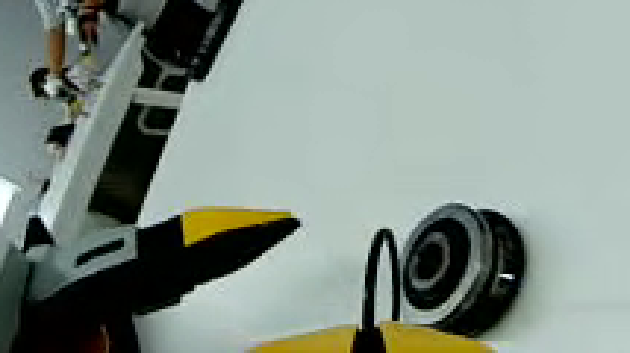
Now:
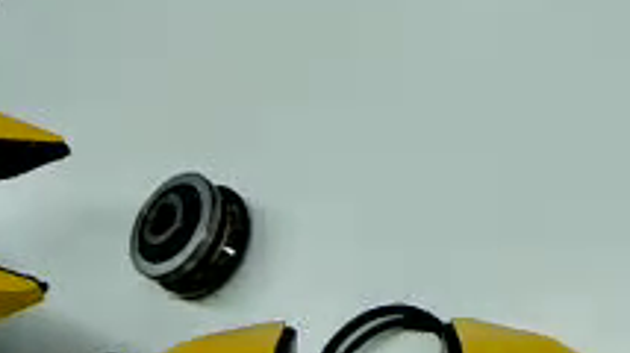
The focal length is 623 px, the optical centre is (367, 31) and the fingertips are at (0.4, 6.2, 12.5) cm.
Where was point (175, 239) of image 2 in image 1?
[448, 279]
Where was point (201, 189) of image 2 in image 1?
[464, 219]
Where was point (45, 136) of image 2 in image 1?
[272, 216]
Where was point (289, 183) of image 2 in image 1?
[553, 186]
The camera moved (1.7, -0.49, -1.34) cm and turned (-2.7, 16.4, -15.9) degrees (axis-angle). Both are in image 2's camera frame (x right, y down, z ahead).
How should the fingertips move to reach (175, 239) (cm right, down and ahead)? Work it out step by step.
Same point in image 1: (448, 279)
Lens distortion: too large to triangulate
Depth ≈ 19.1 cm
Right of the camera ≈ -6.4 cm
Down from the camera ≈ 6.9 cm
From the fingertips = (right, down, depth) - fingertips = (-6.4, 6.9, 19.1) - (0.4, 6.2, 12.5) = (-6.8, 0.7, 6.6) cm
Would the fingertips close on that exact spot? no
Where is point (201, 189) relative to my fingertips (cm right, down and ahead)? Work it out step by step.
Same point in image 1: (464, 219)
Lens distortion: too large to triangulate
Depth ≈ 20.1 cm
Right of the camera ≈ -5.6 cm
Down from the camera ≈ 5.4 cm
From the fingertips = (right, down, depth) - fingertips = (-5.6, 5.4, 20.1) - (0.4, 6.2, 12.5) = (-6.0, -0.8, 7.6) cm
Would the fingertips close on that exact spot? no
